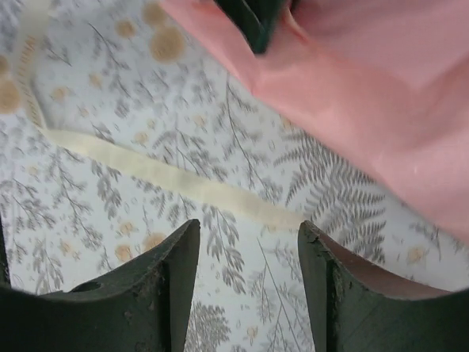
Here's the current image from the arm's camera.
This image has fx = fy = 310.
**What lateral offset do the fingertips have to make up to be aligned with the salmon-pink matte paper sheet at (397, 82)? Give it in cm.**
right by 13.3 centimeters

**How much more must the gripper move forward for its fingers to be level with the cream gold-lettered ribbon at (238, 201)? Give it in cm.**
11.5 centimeters

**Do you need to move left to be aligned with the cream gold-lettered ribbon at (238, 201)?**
yes

